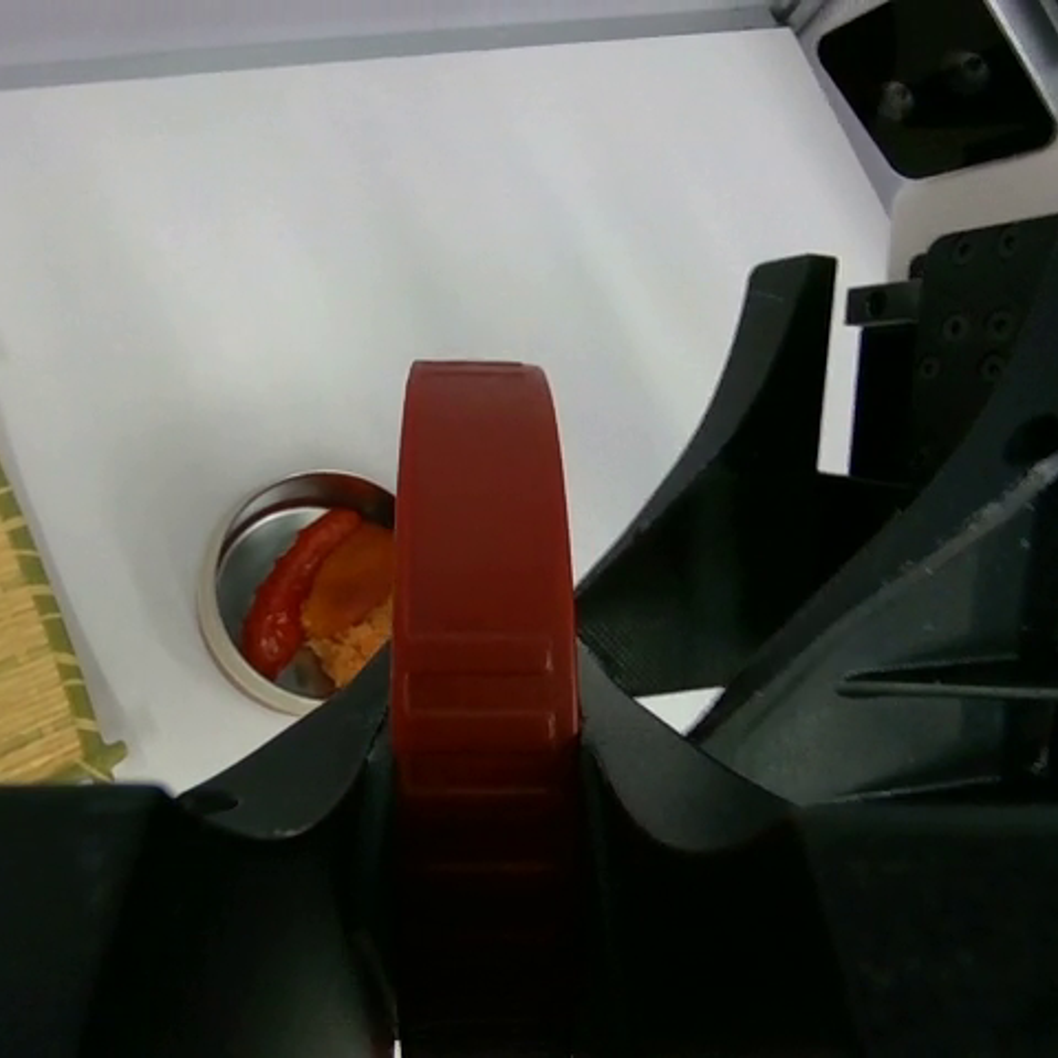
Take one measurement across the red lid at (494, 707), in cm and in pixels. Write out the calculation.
Actual span ≈ 2.0 cm
Opposite edges: (390, 709), (578, 707)
Apparent span = √((578 − 390)² + (709 − 707)²) = 188 px
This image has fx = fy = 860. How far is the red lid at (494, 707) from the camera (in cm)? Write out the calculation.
Distance from the camera = focal length × actual span ÷ apparent span = 860 × 2.0 ÷ 188 = 9.1 cm
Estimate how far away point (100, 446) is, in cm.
42.3
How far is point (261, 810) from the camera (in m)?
0.072
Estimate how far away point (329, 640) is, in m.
0.400
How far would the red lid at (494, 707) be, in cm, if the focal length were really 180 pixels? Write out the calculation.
Distance from the camera = focal length × actual span ÷ apparent span = 180 × 2.0 ÷ 188 = 1.9 cm
